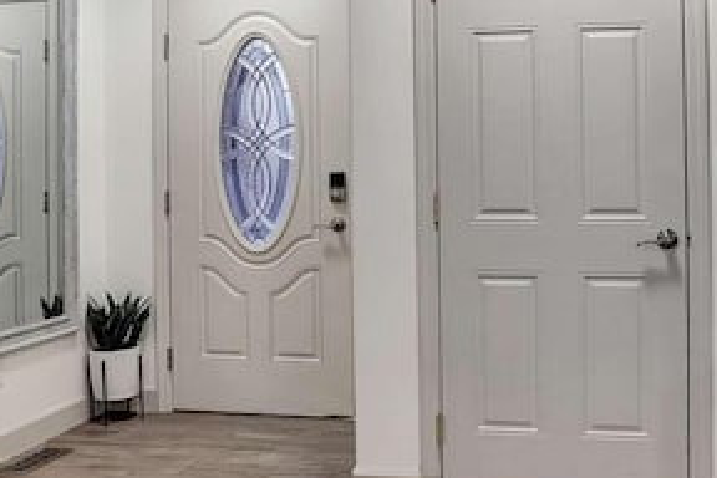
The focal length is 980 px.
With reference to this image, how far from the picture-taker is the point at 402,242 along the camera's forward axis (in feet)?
10.8

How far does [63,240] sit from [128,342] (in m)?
0.59

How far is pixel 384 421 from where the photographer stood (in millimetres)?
3371

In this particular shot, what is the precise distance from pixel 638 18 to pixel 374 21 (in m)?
0.87

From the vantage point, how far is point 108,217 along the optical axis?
480 centimetres

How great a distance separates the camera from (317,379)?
15.2 feet

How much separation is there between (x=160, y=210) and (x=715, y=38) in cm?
274

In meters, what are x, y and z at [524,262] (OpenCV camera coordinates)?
(0.55, 0.08, 3.22)

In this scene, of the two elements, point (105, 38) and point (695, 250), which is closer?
point (695, 250)

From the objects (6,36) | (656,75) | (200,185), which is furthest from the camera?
(200,185)

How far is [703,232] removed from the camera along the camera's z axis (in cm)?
307

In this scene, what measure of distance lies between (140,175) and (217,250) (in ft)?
1.75

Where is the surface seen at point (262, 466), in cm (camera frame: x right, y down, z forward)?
(-37, 88, 388)

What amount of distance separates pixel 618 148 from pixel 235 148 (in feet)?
6.92

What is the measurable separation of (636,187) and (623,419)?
75 centimetres

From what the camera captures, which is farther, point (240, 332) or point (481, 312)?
point (240, 332)

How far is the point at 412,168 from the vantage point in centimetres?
328

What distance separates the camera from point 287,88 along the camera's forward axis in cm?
457

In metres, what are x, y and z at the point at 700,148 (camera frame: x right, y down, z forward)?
(1.08, -0.29, 3.06)

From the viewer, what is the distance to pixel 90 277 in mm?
4677

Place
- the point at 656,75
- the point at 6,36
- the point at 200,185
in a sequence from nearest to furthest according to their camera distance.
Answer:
the point at 656,75 → the point at 6,36 → the point at 200,185

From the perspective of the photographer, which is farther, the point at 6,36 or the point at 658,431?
the point at 6,36

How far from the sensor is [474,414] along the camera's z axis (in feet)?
10.8
